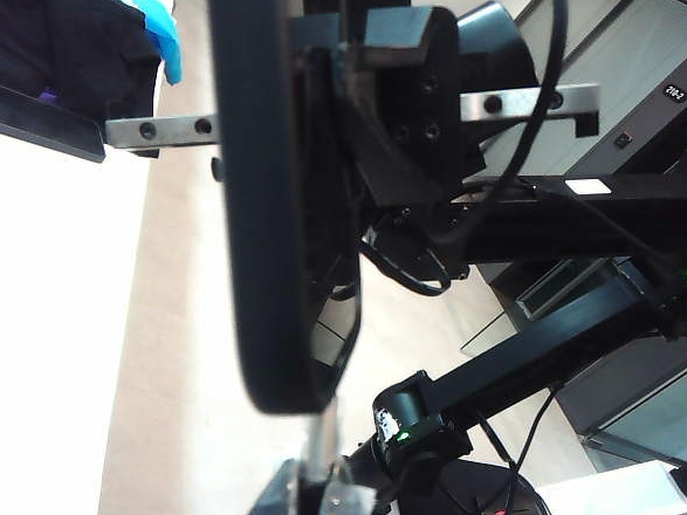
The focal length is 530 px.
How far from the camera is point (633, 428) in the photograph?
9.845 feet

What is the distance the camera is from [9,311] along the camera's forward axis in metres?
0.441

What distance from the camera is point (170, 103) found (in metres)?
2.550

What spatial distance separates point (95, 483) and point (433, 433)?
0.261 meters

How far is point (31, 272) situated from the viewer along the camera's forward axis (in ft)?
1.583

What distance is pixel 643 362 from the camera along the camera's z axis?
106.36 inches

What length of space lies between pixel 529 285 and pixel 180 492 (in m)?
2.895

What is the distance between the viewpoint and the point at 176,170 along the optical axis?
2323 millimetres

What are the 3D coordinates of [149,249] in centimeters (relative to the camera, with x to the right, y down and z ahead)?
(-65.9, -2.5, 184.0)

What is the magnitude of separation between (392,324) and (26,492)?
7.325 feet

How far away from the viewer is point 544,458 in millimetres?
2434

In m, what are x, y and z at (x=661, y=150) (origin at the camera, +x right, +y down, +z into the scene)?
(1.898, -0.639, 3.125)

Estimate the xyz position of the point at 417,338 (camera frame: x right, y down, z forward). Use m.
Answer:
(0.364, 0.402, 2.599)

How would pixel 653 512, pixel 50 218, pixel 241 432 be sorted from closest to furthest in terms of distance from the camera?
pixel 50 218
pixel 653 512
pixel 241 432

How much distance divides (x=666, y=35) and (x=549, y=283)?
1.689 metres

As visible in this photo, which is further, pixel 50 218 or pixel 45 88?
pixel 45 88

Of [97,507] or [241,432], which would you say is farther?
[241,432]

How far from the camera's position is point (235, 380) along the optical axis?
1.670 m

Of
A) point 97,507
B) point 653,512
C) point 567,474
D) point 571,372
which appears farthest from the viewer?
point 567,474

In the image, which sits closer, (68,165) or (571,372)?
(571,372)

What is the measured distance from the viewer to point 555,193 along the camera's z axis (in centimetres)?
31.9

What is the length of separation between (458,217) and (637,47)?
12.493ft

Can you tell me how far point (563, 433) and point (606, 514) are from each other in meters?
2.246
